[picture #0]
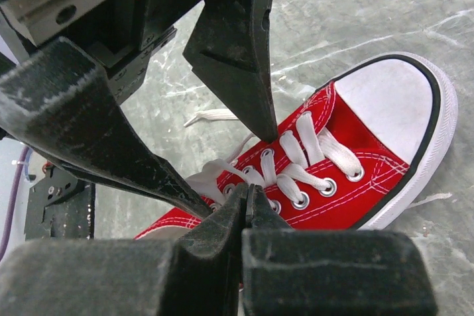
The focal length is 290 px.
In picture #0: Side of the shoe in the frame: right.
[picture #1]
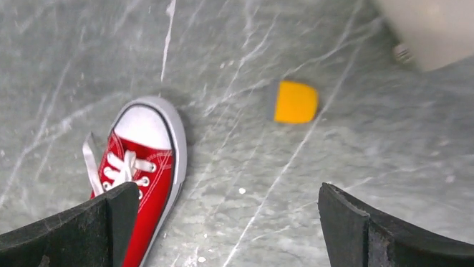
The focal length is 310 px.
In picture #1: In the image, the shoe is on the left.
